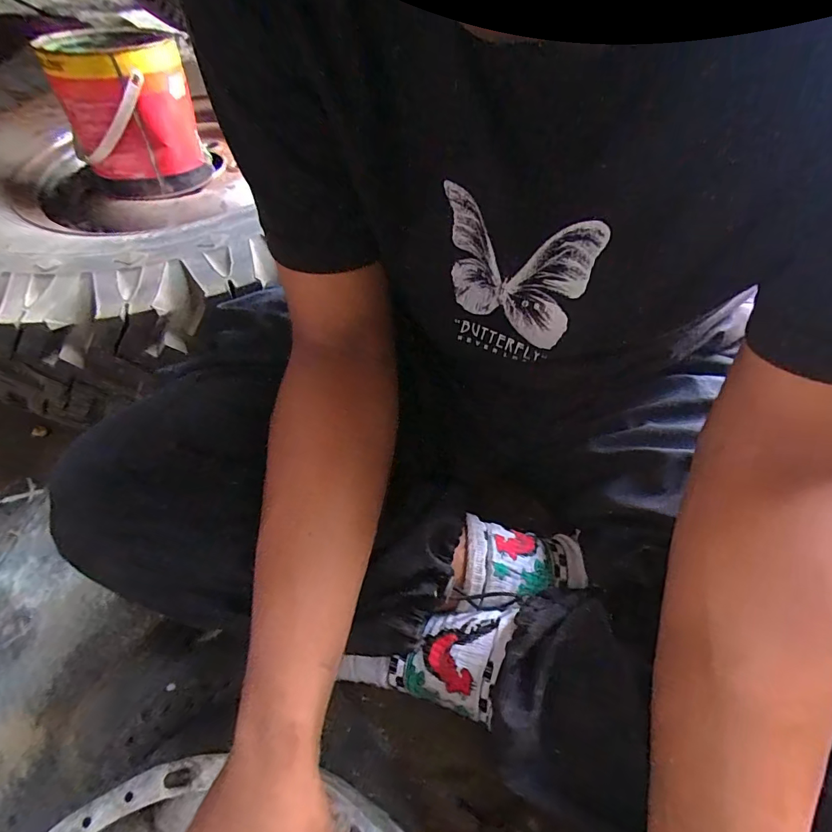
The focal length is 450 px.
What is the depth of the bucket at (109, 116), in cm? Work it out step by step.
Endpoints: (33, 41), (207, 164)
Actual size: about 27.2 cm
Size in pixels = sqrt((207 - 33)^2 + (164 - 41)^2) = 213 px
Distance from the camera = focal length * actual size / size in pixels = 450 * 27.2 / 213 = 57.5 cm
